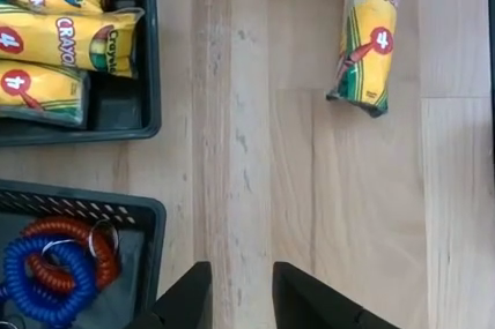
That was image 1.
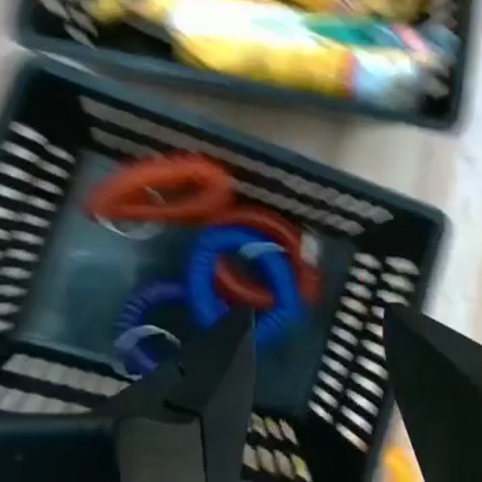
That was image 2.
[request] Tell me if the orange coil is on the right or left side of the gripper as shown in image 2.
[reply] left
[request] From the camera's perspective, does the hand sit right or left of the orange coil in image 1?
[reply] right
